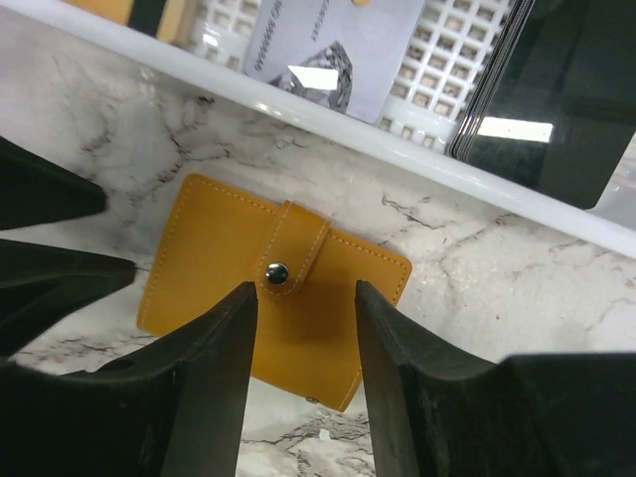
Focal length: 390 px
What depth does the camera see the surface at (136, 183) at?
Options: 17.7 cm | 26.9 cm
17.7 cm

please estimate depth for the surface at (597, 268)
Options: 17.0 cm | 8.4 cm
17.0 cm

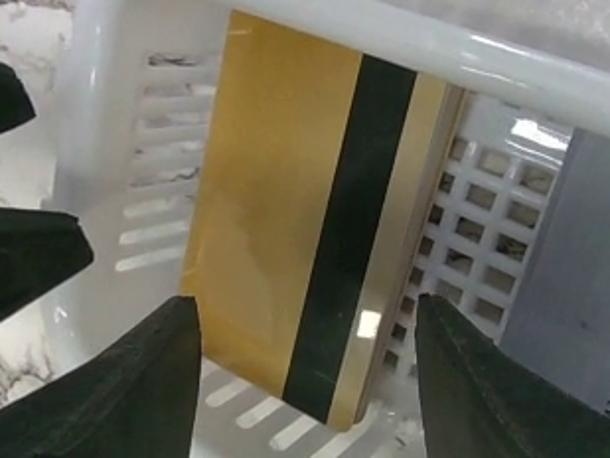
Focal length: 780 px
What depth does the camera see the surface at (247, 346) at?
Options: 18.6 cm | 9.6 cm
18.6 cm

please estimate depth for the surface at (239, 380)
Options: 70.4 cm | 45.5 cm | 29.4 cm | 19.0 cm
19.0 cm

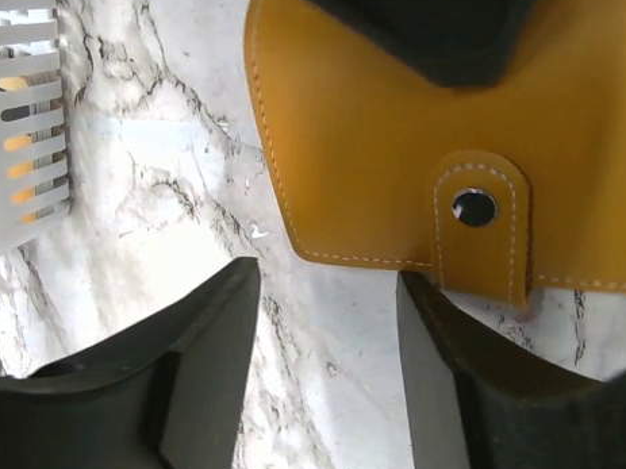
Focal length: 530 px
What depth does the camera see the surface at (550, 215) at?
Options: 21.6 cm | 10.8 cm | 15.3 cm
10.8 cm

please estimate depth for the surface at (149, 323)
Options: 10.0 cm | 2.1 cm | 3.5 cm | 5.9 cm
10.0 cm

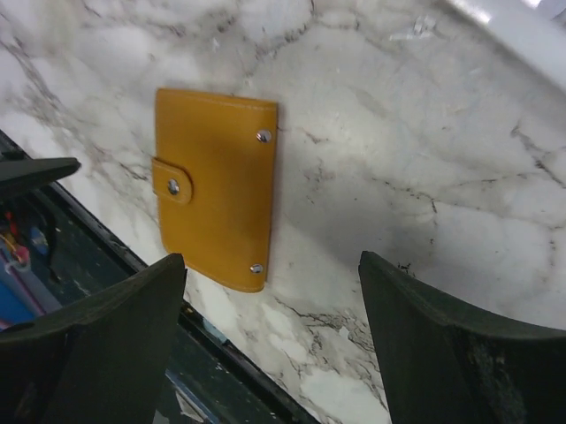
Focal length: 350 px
What depth does the camera see the surface at (382, 267) at?
Options: 2.7 cm | 5.6 cm | 1.3 cm | 11.8 cm
11.8 cm

please estimate depth for the surface at (531, 237)
Options: 12.6 cm | 7.1 cm
12.6 cm

